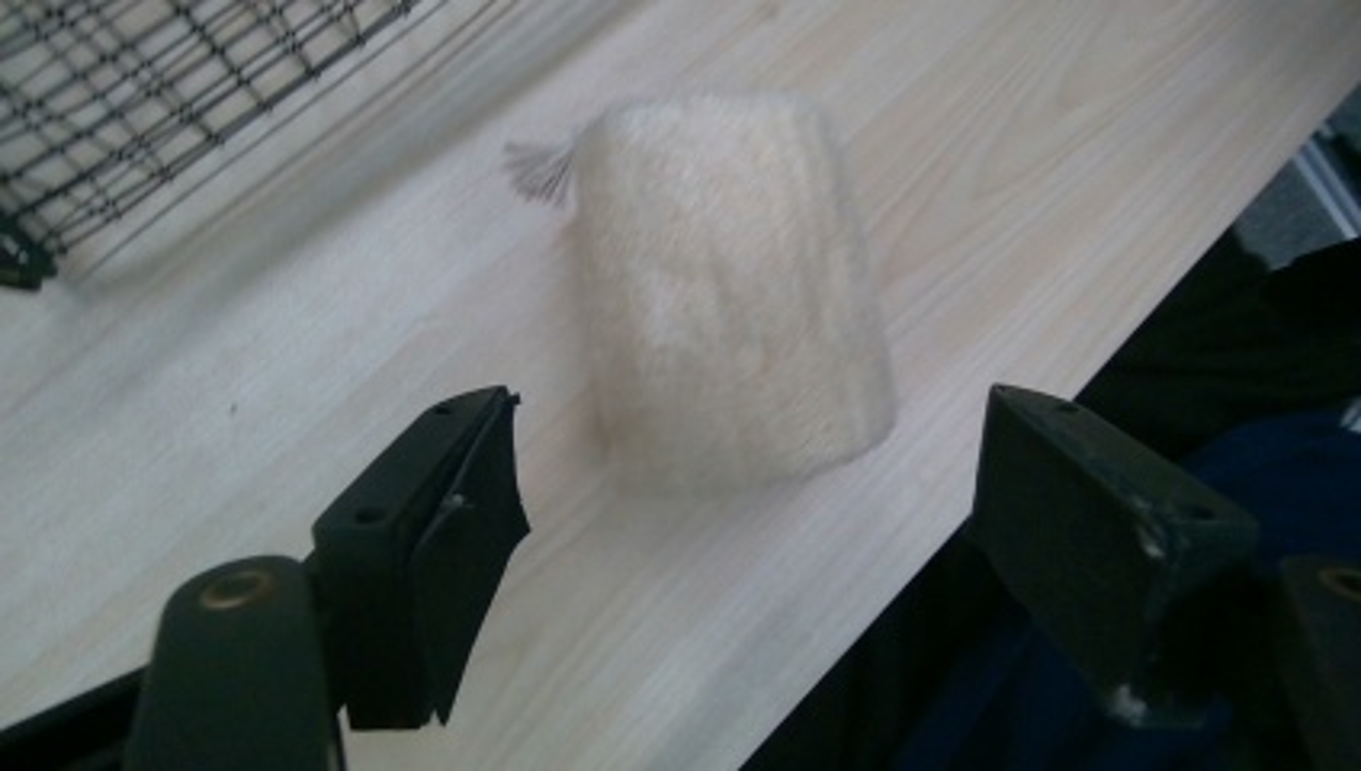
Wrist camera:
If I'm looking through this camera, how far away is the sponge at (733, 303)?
Around 13.1 centimetres.
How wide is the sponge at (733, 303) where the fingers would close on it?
Just about 6.0 centimetres.
